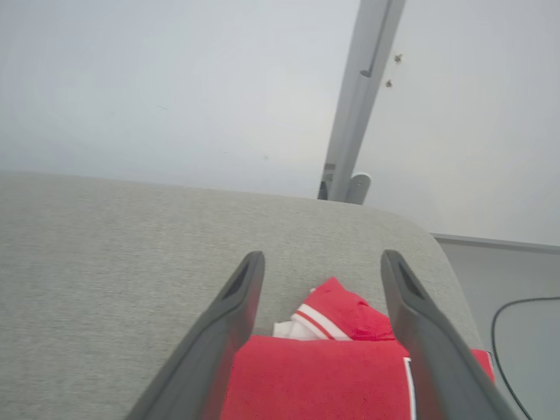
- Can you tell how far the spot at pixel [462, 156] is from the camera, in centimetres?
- About 59.0 centimetres.
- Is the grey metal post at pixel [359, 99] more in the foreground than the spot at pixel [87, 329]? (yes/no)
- no
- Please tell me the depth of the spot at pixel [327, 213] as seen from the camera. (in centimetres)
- Around 39.9 centimetres.
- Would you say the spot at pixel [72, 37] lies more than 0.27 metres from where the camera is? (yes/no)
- yes
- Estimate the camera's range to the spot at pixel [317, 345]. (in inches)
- Looks like 8.6 inches.
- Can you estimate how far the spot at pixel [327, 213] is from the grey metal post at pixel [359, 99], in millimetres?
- About 231 millimetres.
